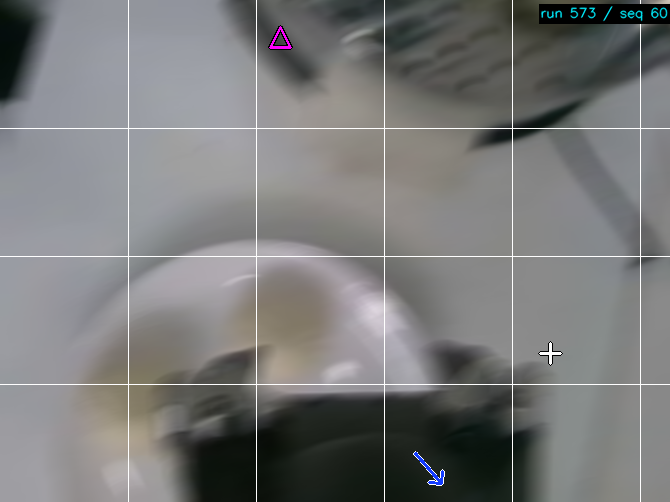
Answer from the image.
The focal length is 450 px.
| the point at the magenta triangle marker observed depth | 245 millimetres |
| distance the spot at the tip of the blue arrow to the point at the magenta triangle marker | 225 millimetres |
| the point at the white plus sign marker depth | 433 millimetres |
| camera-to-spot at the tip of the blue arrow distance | 127 millimetres |
